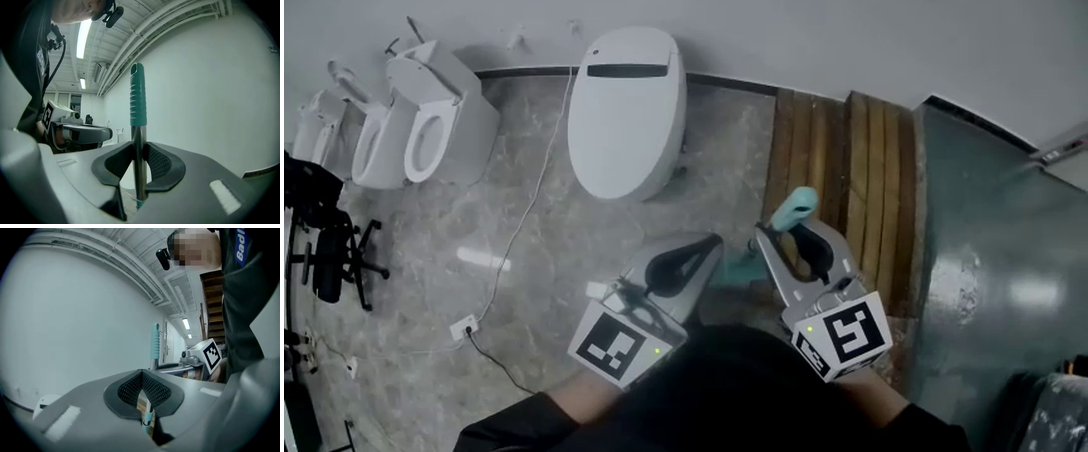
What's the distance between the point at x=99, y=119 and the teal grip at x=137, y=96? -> 15 ft
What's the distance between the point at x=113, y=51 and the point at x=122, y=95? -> 4 ft
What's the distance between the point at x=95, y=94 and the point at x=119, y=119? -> 10 ft
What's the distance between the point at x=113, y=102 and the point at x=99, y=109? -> 7 ft
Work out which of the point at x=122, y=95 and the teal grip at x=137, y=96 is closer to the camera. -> The teal grip at x=137, y=96
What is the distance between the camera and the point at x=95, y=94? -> 12 ft
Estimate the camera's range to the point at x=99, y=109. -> 13 ft
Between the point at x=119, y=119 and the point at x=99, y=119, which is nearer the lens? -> The point at x=119, y=119
